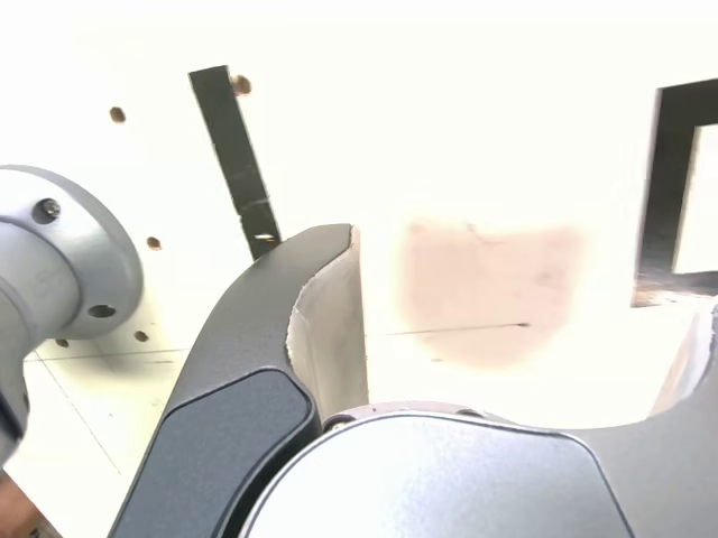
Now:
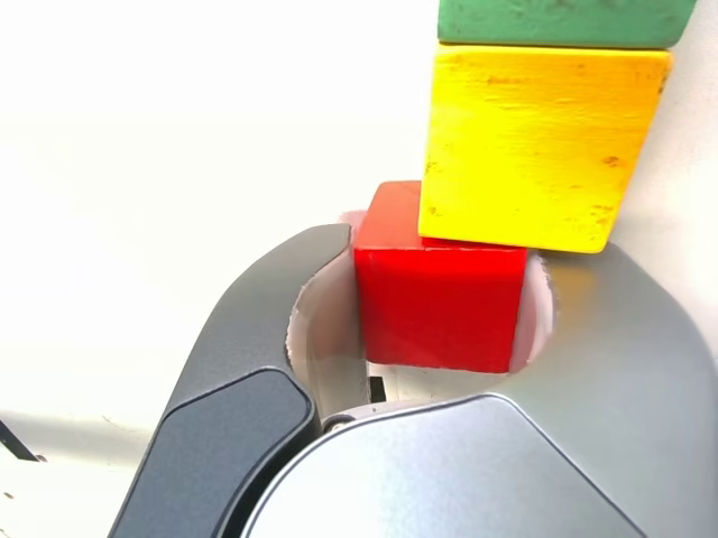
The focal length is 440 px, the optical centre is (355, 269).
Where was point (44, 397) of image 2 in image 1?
[386, 208]
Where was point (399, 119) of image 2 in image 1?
out of view
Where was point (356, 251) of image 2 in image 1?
moved
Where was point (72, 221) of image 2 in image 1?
out of view
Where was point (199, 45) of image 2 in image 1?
out of view
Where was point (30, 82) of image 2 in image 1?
out of view
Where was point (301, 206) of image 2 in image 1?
out of view
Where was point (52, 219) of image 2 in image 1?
out of view
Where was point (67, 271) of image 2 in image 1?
out of view
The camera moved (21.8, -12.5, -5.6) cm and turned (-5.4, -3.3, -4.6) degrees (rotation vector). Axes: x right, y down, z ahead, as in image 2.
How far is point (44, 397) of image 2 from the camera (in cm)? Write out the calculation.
Match in image 1: (386, 208)
Lens distortion: small
Without the rotation = (386, 208) rotated by (5.4, 3.3, 4.6) degrees = (419, 168)
Parallax in x = 419 - 44 = 375 px
Pixels from centre = 419 - 355 = 64 px
Depth = (focal length * move right - pixels from centre * move ahead) / parallax = (440 * 21.8 - 64 * (-5.6)) / 375 = (9592 - (-358.4)) / 375 = 9950.4 / 375 = 26.5 cm
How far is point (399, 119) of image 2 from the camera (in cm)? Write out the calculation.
Match in image 1: out of view, so can't triangulate
Estimated depth ≈ 12.7 cm
